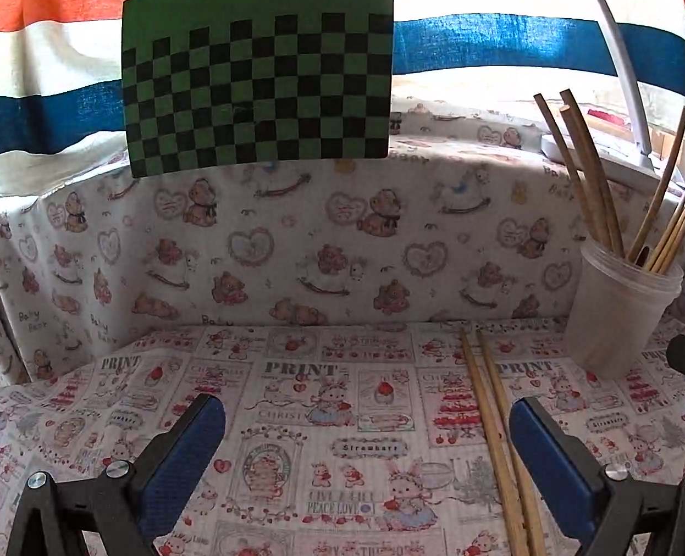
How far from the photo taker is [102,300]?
252 mm

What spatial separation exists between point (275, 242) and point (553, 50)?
353 millimetres

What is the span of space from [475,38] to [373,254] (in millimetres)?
251

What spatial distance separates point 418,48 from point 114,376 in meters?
0.421

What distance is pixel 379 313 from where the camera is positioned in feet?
0.913

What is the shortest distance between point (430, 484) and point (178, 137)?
0.826 ft

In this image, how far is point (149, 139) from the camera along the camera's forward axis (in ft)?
0.593

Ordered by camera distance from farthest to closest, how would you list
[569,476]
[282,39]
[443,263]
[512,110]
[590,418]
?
[512,110], [443,263], [590,418], [282,39], [569,476]

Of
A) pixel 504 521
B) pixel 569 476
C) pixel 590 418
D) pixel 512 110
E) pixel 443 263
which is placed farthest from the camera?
pixel 512 110

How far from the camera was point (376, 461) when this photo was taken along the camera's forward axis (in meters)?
0.169

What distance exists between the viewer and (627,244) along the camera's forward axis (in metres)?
0.235

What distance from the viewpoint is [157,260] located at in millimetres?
245

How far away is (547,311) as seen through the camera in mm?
282

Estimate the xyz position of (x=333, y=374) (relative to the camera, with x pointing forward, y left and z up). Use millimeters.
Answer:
(234, 7, -69)

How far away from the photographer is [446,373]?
0.761 ft

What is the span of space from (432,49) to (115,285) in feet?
1.212

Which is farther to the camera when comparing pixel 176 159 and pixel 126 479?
pixel 176 159

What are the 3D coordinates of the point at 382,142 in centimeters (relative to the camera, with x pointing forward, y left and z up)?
(19.0, -2.3, 8.2)

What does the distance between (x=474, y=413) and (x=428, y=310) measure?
103 millimetres

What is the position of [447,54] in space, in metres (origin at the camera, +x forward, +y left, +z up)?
(0.273, -0.100, 0.227)

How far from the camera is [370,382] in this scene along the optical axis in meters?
0.226

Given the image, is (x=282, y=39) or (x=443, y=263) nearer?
(x=282, y=39)

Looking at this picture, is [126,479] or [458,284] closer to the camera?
[126,479]
